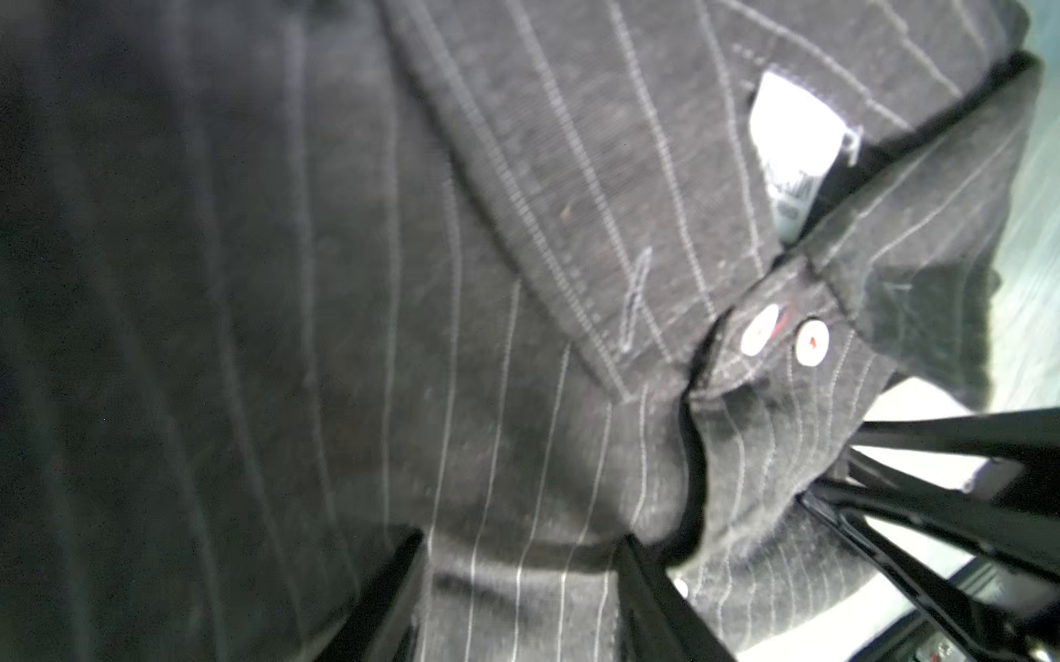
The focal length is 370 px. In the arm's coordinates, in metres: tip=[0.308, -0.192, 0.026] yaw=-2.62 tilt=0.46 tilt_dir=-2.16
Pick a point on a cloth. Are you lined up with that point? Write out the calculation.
Cloth: pixel (392, 254)
Where the gripper would land: (512, 540)
Gap right in the image ≈ -0.024 m
Gap up in the image ≈ 0.070 m
Image right, in the arm's axes = (cos(yaw), sin(yaw)) = (cos(-2.62), sin(-2.62)) = (-0.867, -0.498)
Image up, in the arm's axes = (-sin(yaw), cos(yaw)) = (0.498, -0.867)
Move = gap right * image right + gap up * image up = -0.024 * (-0.867, -0.498) + 0.070 * (0.498, -0.867) = (0.056, -0.049) m
Target = tip + move = (0.308, -0.192) + (0.056, -0.049) = (0.364, -0.241) m
Distance to move = sqrt(0.056^2 + (-0.049)^2) = 0.074 m
Lined up (within 0.02 m)? 0.074 >= 0.02, so no
